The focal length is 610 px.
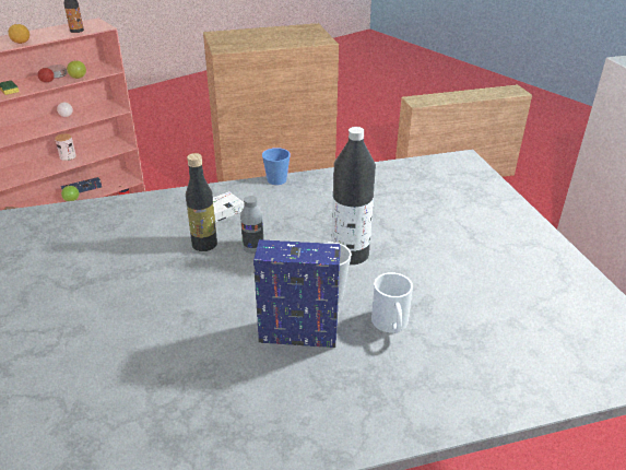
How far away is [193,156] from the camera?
51.31 inches

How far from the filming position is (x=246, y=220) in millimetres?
1357

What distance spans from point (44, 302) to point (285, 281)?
1.792 feet

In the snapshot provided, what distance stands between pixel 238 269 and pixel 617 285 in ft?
6.308

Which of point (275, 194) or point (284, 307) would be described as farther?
point (275, 194)

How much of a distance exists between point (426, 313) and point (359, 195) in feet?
0.912

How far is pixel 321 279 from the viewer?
1.071 meters

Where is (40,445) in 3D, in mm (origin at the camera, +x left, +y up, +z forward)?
(440, -340, 987)

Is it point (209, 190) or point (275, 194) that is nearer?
point (209, 190)

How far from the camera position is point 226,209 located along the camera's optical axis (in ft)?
4.964

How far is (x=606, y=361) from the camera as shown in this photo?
114.4cm

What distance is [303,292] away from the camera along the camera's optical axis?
1092mm

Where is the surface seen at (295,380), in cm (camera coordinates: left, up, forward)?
(3.2, -26.2, 110.0)

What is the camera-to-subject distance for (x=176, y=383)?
109.4 centimetres

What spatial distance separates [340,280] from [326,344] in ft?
0.449

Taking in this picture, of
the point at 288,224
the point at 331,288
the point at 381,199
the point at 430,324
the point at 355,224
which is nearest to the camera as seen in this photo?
the point at 331,288

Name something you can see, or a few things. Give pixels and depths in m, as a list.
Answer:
- bottle (200, 207): 1.343 m
- cup (276, 165): 1.614 m
- box (297, 292): 1.093 m
- mug (391, 307): 1.164 m

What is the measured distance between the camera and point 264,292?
3.609 feet
